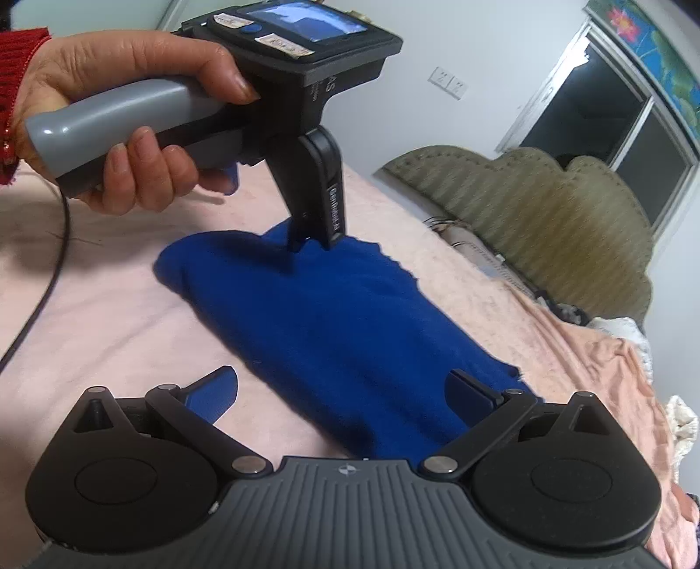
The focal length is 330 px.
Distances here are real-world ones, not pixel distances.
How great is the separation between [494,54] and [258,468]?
1.728 m

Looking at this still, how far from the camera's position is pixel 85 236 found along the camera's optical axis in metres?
0.170

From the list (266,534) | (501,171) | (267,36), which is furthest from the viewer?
(501,171)

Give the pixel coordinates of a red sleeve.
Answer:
[14,82]

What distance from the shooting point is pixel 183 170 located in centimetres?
13.8

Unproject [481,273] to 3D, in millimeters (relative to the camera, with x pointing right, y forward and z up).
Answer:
(314, 718, 45)

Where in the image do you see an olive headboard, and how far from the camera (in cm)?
[547,206], 131.7 cm

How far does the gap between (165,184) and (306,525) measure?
0.152 meters

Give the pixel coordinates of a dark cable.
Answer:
[46, 295]

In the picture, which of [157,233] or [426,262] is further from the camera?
[426,262]

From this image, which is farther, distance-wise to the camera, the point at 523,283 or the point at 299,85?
the point at 523,283

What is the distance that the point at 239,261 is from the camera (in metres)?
0.225

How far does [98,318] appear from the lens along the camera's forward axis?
5.49 inches

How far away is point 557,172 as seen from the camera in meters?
1.240

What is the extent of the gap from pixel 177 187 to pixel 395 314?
0.210 meters

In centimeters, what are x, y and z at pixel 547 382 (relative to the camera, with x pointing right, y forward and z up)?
(32.4, 43.8, -14.3)

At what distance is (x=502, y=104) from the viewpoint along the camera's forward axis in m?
1.220

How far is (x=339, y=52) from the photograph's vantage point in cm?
12.7

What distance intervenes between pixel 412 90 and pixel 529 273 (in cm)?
106.5

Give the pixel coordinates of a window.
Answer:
[613,118]

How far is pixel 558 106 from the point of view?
117.1 cm
